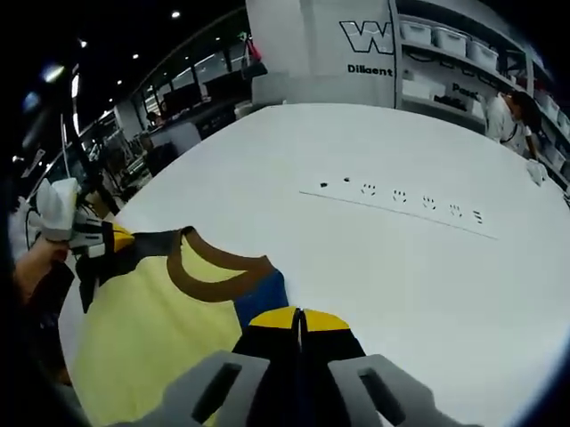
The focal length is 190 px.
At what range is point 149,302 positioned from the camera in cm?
14.8

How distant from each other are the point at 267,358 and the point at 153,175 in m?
2.620

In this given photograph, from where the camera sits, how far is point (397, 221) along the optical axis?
0.188 meters

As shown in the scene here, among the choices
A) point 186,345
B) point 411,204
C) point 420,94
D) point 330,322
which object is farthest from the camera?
point 420,94

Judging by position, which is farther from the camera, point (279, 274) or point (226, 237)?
point (226, 237)

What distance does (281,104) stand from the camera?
1735mm

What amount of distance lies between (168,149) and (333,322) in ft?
7.987

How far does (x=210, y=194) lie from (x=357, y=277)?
0.820 feet

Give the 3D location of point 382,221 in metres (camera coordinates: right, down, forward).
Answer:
(0.096, -0.002, 0.192)

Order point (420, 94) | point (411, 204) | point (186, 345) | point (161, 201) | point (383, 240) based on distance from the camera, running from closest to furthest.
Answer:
point (186, 345) → point (383, 240) → point (411, 204) → point (161, 201) → point (420, 94)

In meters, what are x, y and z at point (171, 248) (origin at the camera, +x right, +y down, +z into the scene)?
(-0.157, 0.033, 0.198)

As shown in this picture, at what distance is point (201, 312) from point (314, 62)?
244.5cm

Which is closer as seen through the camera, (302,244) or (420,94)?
(302,244)

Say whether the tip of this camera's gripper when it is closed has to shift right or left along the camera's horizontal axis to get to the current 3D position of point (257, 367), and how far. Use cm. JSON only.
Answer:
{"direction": "left", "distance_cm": 2.5}

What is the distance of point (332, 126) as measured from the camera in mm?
426

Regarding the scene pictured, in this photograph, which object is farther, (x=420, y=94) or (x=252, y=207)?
(x=420, y=94)

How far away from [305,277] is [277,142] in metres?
0.325

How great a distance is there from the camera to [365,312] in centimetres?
12.9

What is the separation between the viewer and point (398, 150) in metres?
0.304

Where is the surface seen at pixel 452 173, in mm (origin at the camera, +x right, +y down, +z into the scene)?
(281, -89, 239)

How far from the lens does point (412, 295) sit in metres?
0.129

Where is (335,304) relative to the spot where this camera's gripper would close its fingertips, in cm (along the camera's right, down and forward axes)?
(2.1, 1.1, 1.2)

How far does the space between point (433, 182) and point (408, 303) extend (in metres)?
0.201

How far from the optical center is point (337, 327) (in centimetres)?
8.5

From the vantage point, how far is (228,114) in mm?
1760

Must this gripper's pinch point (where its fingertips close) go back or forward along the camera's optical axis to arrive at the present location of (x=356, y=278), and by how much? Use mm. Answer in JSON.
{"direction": "forward", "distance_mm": 24}

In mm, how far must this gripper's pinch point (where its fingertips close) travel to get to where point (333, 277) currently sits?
37
